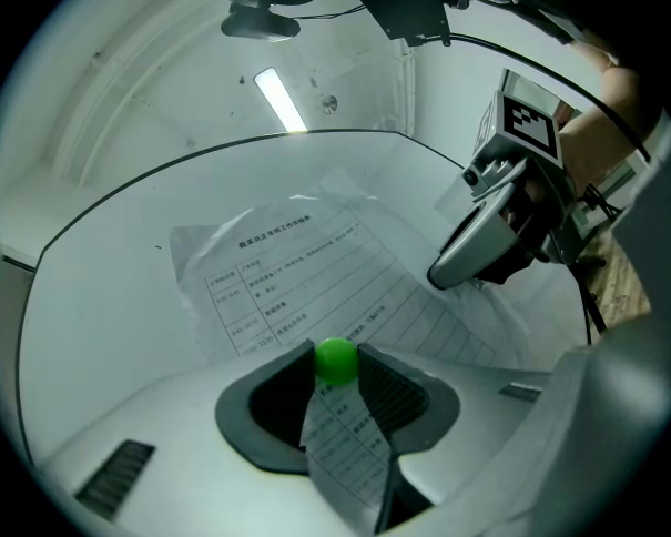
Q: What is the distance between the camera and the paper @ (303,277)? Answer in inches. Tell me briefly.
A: It's about 5.1 inches away.
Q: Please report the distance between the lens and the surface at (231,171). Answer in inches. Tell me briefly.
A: 8.2 inches from the camera.
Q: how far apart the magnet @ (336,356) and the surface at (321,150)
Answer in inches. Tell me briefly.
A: My estimate is 13.6 inches.
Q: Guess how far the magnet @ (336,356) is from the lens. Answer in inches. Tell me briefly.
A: 4.0 inches, roughly.
